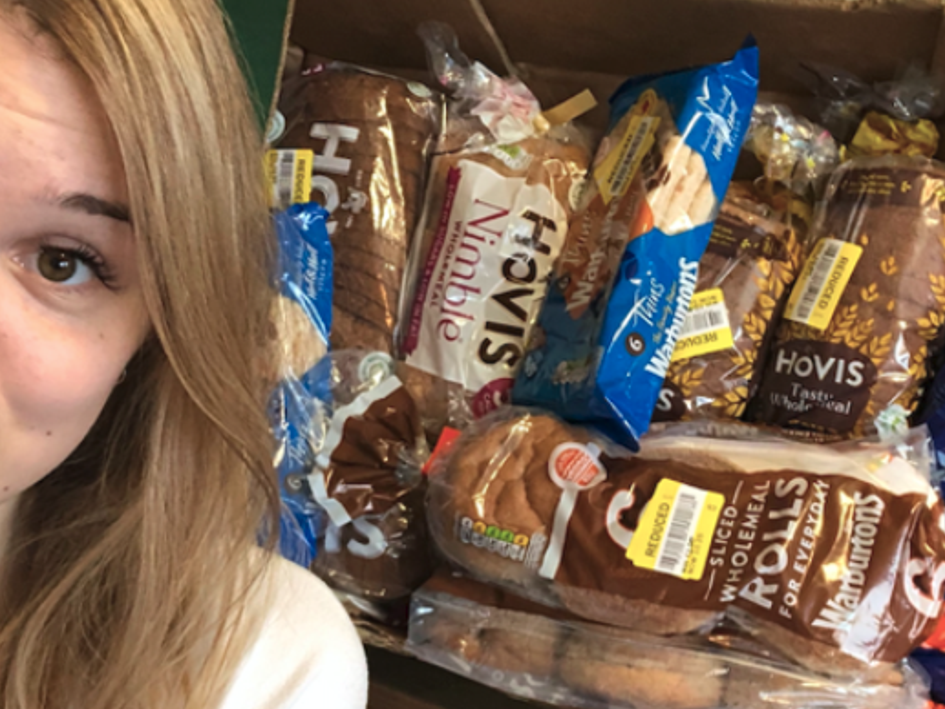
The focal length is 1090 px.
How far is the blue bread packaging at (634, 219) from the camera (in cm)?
80.6
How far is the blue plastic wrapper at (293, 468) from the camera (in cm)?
84.4
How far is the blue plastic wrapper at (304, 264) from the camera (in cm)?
85.8
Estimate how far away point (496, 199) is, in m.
0.87
